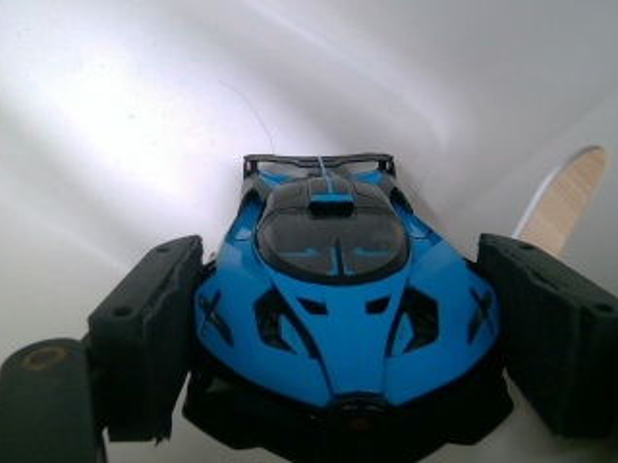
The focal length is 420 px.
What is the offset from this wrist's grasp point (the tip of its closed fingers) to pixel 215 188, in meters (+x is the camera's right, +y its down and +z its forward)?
(-0.055, -0.028, 0.100)

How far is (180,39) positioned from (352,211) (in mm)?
156

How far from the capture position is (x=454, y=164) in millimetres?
204

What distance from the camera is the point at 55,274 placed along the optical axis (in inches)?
8.12

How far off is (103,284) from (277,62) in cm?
14.1

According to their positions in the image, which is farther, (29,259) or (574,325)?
(29,259)

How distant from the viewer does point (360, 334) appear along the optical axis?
7.9cm

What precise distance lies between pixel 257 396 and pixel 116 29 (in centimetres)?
20.8

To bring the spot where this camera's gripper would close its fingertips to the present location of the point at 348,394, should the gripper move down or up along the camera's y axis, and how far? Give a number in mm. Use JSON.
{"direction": "down", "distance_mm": 21}

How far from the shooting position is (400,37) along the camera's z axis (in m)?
0.197

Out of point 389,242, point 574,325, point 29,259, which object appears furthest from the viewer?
point 29,259

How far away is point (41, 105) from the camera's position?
20.8 cm

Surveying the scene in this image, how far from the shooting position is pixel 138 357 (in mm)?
67

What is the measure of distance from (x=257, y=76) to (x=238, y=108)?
1.9 cm

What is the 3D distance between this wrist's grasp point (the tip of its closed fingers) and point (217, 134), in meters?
0.126

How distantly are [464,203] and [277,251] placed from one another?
13.6 cm

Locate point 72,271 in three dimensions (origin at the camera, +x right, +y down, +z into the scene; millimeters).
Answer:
(-118, 20, 207)

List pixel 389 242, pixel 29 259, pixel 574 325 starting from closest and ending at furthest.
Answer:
pixel 574 325 → pixel 389 242 → pixel 29 259

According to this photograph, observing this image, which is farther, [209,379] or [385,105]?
[385,105]

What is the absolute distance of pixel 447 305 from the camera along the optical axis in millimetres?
87

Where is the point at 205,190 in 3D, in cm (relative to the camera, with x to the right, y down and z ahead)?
(-5.2, -2.1, 21.2)

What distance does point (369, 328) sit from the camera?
79 millimetres

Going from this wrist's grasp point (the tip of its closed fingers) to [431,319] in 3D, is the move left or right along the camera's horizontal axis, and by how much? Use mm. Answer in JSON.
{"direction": "right", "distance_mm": 18}

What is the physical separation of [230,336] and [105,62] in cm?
18.8

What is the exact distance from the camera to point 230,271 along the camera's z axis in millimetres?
91

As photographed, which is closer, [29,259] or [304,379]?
[304,379]

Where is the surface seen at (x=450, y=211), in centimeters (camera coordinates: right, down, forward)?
(6.9, -1.0, 20.5)
